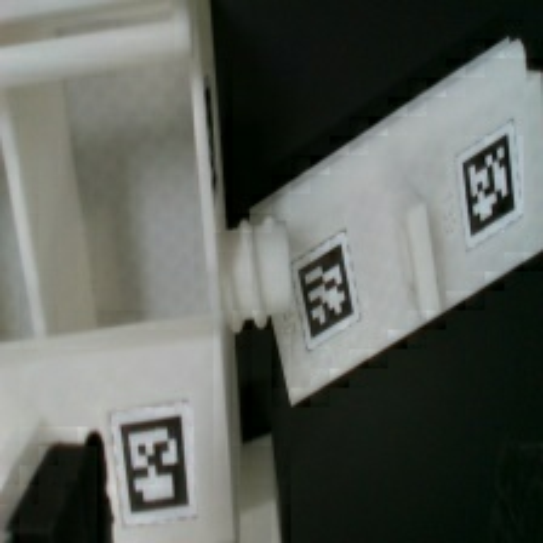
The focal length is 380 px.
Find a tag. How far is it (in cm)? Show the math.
Location: (153, 461)
Edge pixels: (115, 468), (189, 459)
Apparent span = √((189 - 115)² + (468 - 459)²) = 75 px
Actual span ≈ 2.5 cm
Distance from the camera = focal length × actual span / apparent span = 380 × 2.5 / 75 = 12.7 cm
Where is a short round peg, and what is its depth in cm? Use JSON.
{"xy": [255, 272], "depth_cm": 13.8}
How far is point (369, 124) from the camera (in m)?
0.170
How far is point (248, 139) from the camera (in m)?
0.168
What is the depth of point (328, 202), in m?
0.165
